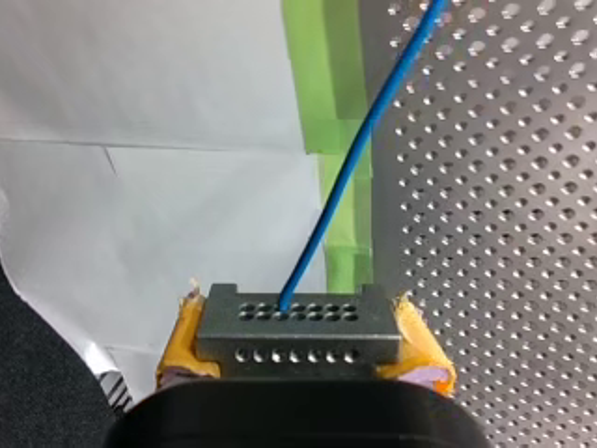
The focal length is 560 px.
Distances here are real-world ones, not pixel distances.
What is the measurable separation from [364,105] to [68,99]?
0.25 meters

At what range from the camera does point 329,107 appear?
0.41 meters

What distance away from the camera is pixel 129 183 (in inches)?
19.46

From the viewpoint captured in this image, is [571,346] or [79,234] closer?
[571,346]

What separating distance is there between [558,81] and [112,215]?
0.38 meters

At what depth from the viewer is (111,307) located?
1.939 feet

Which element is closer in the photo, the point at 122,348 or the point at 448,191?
the point at 448,191

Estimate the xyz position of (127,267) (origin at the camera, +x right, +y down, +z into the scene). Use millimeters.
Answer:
(-168, 43, 550)

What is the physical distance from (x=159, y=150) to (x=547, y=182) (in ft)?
0.98

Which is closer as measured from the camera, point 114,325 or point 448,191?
point 448,191

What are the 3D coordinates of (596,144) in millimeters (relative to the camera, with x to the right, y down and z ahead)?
(195, -52, 374)

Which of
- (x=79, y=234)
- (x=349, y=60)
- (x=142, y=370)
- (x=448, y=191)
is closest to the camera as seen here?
(x=349, y=60)

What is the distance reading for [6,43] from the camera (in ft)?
1.51

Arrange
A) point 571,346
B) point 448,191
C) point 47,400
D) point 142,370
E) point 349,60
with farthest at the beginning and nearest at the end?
point 142,370
point 47,400
point 571,346
point 448,191
point 349,60

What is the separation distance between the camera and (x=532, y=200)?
402 millimetres

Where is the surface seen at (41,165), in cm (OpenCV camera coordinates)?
(-23.4, -5.4, 51.3)

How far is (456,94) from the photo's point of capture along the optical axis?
0.38m

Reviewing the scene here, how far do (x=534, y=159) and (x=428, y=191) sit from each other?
0.07 meters

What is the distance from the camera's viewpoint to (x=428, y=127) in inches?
15.71

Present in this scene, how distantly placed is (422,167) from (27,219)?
0.39 metres

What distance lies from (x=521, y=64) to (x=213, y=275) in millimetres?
311

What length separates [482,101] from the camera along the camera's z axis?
1.240 ft

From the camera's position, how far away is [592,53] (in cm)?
35.1
